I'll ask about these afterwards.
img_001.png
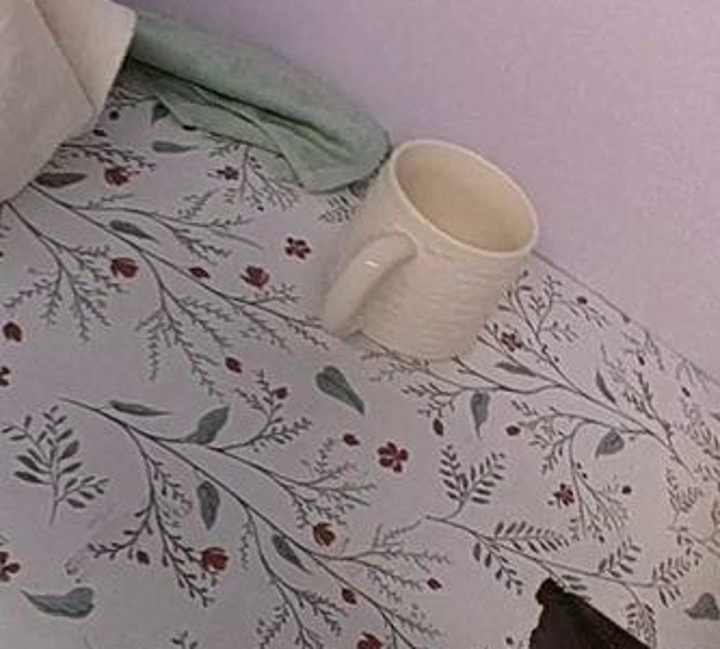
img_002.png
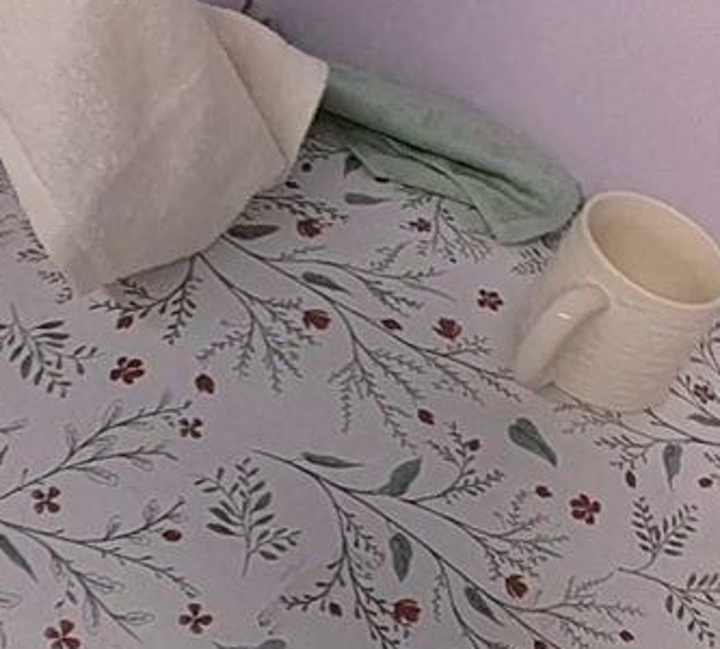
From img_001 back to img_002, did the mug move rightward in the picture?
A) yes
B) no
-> A
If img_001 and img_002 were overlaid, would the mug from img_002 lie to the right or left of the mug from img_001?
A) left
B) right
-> B
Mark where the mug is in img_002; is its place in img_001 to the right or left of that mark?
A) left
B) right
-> A
